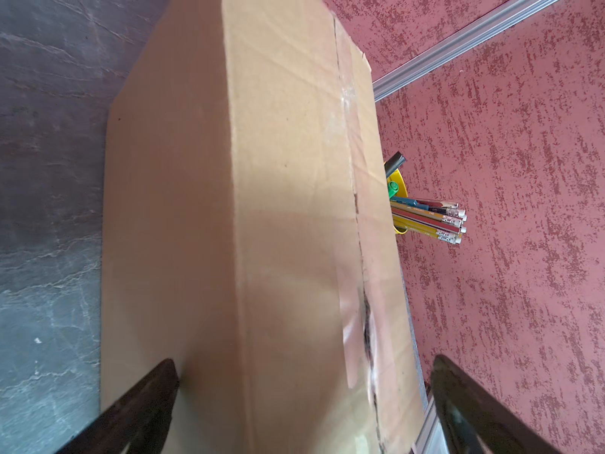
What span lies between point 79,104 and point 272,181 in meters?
0.20

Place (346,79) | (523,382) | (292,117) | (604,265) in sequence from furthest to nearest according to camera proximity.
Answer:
1. (523,382)
2. (604,265)
3. (346,79)
4. (292,117)

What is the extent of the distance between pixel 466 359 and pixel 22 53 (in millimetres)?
812

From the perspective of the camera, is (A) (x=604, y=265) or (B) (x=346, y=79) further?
(A) (x=604, y=265)

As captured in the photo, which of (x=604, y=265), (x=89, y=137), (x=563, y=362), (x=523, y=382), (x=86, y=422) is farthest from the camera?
(x=523, y=382)

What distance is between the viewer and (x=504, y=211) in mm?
533

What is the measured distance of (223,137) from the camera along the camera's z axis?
0.08m

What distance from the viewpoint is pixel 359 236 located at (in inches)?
5.10

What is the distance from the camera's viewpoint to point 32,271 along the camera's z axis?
0.16m

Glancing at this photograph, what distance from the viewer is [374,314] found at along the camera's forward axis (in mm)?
132

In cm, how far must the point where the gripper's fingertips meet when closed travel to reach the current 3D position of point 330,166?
8.1

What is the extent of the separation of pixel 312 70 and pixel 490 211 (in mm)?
587

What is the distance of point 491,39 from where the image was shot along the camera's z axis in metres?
0.53

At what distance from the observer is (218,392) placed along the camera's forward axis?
0.08 meters

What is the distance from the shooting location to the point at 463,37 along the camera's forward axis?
539mm

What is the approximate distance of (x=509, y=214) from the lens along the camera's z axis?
0.53 meters

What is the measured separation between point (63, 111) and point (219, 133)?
18.2cm

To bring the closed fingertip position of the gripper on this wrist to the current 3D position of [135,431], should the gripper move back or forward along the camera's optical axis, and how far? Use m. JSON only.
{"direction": "back", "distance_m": 0.022}

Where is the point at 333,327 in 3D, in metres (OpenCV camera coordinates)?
(0.013, 0.039, 0.107)

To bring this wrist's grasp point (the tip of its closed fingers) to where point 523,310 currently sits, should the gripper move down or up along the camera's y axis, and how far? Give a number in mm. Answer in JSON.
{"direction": "down", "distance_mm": 109}

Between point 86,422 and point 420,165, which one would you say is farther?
point 420,165

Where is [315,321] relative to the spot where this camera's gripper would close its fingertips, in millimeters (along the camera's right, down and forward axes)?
(5, -16, 6)

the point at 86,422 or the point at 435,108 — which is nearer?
the point at 86,422

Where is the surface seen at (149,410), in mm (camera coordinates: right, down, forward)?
(-47, 52, 78)

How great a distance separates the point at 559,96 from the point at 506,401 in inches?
23.11

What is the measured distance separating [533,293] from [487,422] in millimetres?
613

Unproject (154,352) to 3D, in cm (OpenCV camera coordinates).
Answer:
(-6.6, 5.3, 11.6)
